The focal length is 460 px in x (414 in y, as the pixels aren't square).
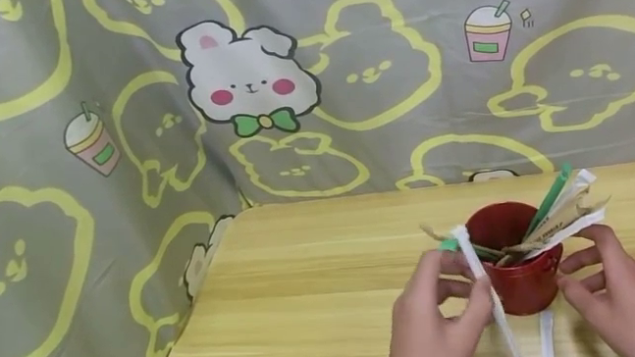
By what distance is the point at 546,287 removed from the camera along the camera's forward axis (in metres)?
0.468

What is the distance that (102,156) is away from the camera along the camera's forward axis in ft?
1.854

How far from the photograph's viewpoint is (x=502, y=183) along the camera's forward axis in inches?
25.19

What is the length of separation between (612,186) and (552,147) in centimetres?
10.2

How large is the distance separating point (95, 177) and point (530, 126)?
52.3 centimetres

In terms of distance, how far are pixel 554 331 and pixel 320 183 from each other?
403 mm

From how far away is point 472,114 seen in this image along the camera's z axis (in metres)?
0.585

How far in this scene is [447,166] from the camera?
0.665 metres

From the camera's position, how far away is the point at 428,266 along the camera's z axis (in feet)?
1.225

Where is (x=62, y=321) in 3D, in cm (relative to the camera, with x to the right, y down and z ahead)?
(-24.9, 15.7, 54.8)

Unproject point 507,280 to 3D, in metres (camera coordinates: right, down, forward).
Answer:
(0.207, 0.127, 0.491)

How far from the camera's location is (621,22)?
0.437 m

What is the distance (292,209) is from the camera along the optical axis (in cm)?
77.8

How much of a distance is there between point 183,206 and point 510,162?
47.2 centimetres

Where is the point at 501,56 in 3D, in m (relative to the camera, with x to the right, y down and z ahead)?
(0.212, -0.158, 0.499)

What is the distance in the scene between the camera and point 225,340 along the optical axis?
2.130 ft
